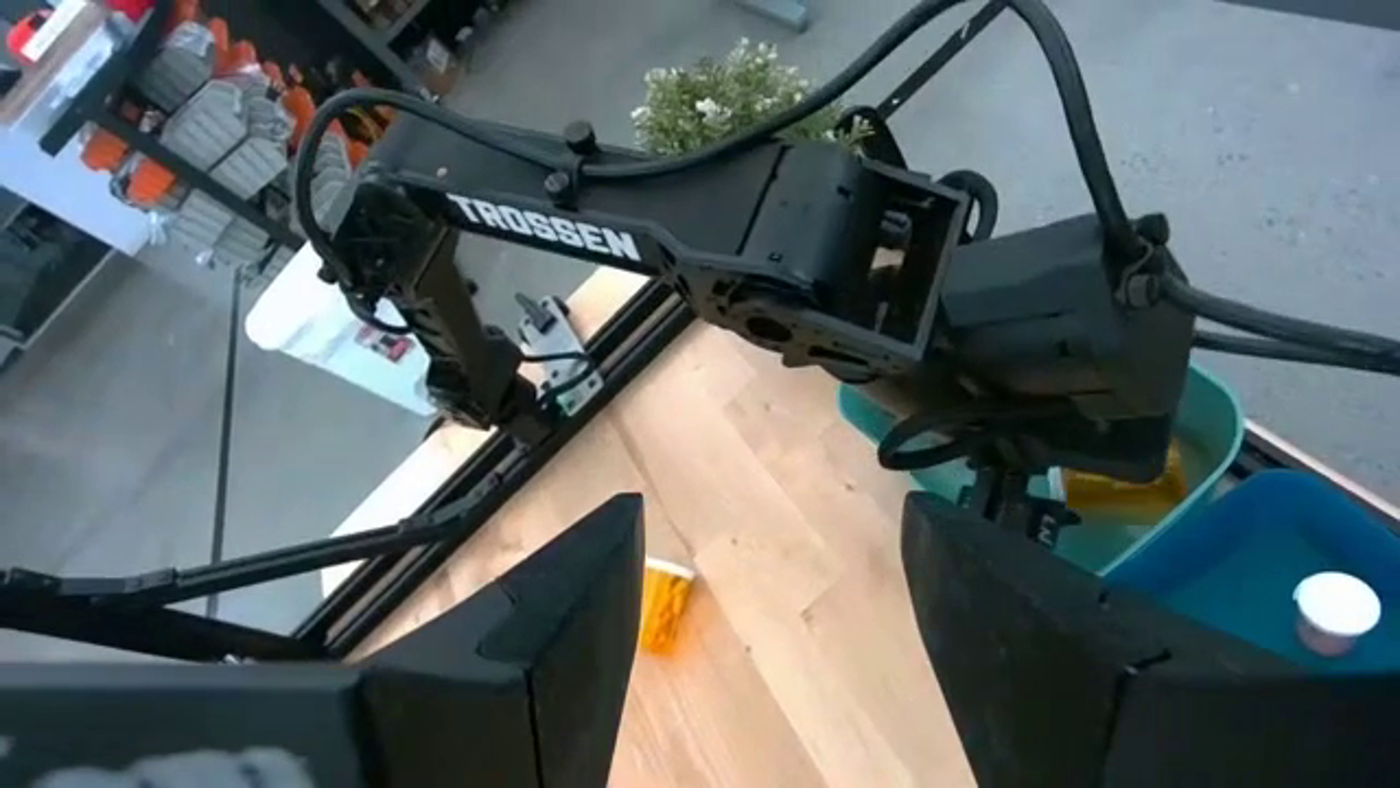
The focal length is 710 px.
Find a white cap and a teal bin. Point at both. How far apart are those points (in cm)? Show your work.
White cap: pixel (1339, 603), depth ≈ 29.6 cm
Teal bin: pixel (1097, 546), depth ≈ 41.2 cm
Gap across the image ≈ 3.8 cm
Depth gap = 41.2 - 29.6 = 11.6 cm
Distance = sqrt(gap across the image^2 + depth gap^2) = sqrt(3.8^2 + 11.6^2) = 12.2 cm
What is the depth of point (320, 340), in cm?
214.5
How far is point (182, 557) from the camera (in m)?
2.874
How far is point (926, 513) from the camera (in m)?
0.096
